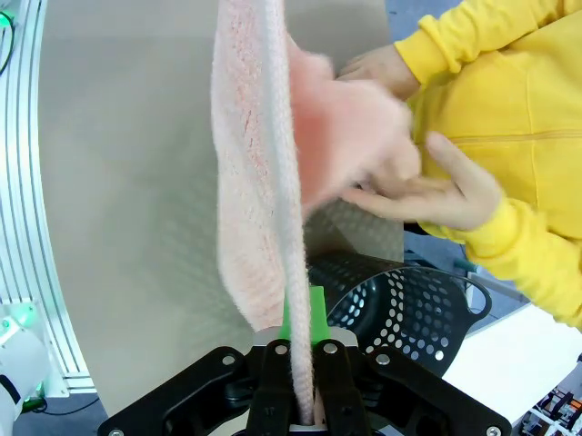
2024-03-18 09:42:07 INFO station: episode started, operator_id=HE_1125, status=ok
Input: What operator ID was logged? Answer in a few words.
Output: Operator ID HE_1125
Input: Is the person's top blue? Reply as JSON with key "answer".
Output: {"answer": "no"}
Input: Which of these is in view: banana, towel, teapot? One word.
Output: Towel
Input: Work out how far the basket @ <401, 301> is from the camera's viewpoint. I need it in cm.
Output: About 53.1 cm
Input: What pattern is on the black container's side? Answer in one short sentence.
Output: It is covered in rows of round holes.
